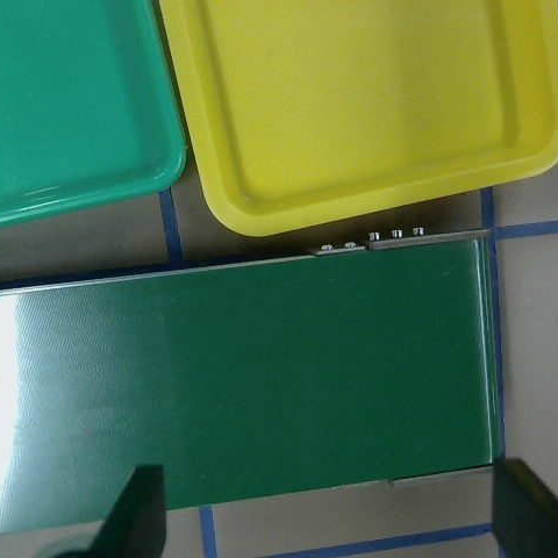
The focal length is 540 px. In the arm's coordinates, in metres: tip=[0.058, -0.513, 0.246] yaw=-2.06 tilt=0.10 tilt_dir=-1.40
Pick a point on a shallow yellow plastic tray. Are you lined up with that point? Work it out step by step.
Shallow yellow plastic tray: at (333, 109)
Spot straight below the gripper: (281, 358)
Offset right in the image ≈ 0.044 m
Offset up in the image ≈ 0.168 m
Image right, in the arm's axes = (cos(yaw), sin(yaw)) = (cos(-2.06), sin(-2.06)) = (-0.470, -0.883)
Image up, in the arm's axes = (-sin(yaw), cos(yaw)) = (0.883, -0.470)
Move = offset right · image right + offset up · image up = 0.044 · (-0.470, -0.883) + 0.168 · (0.883, -0.470) = (0.128, -0.118) m
Target = tip + move = (0.058, -0.513) + (0.128, -0.118) = (0.186, -0.631) m
Length of the move = √(0.128² + (-0.118)²) = 0.174 m
Lined up (within 0.02 m)? 0.174 ≥ 0.02, so no
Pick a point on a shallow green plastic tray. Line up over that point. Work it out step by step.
Shallow green plastic tray: at (43, 107)
Spot straight below the gripper: (281, 358)
Offset right in the image ≈ -0.157 m
Offset up in the image ≈ 0.169 m
Image right, in the arm's axes = (cos(yaw), sin(yaw)) = (cos(-2.06), sin(-2.06)) = (-0.470, -0.883)
Image up, in the arm's axes = (-sin(yaw), cos(yaw)) = (0.883, -0.470)
Move = offset right · image right + offset up · image up = -0.157 · (-0.470, -0.883) + 0.169 · (0.883, -0.470) = (0.223, 0.059) m
Target = tip + move = (0.058, -0.513) + (0.223, 0.059) = (0.281, -0.454) m
Length of the move = √(0.223² + 0.059²) = 0.231 m
Already lined up (within 0.02 m)? 0.231 ≥ 0.02, so no
